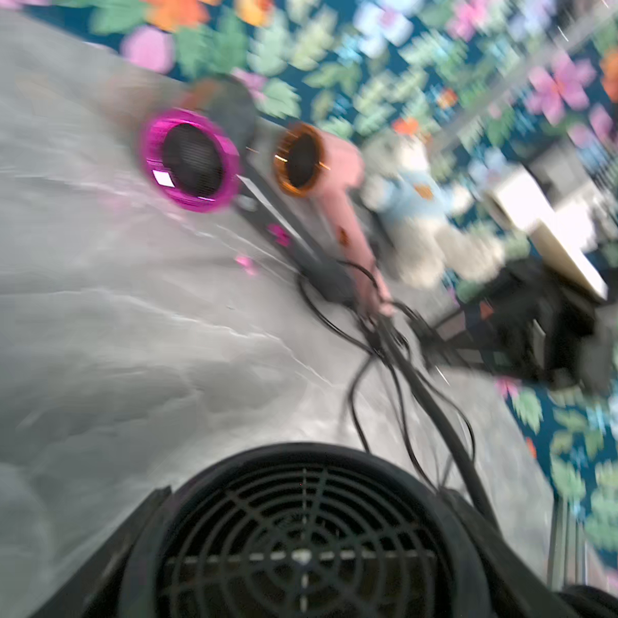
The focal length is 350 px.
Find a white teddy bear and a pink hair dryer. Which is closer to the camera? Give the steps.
White teddy bear: pixel (401, 194), depth ≈ 57.1 cm
Pink hair dryer: pixel (315, 161), depth ≈ 40.0 cm
Compare the depths: 40.0 < 57.1
Closer to the camera: pink hair dryer
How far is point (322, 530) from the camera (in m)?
0.075
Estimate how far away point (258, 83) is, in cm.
43.0
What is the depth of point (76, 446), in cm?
17.7
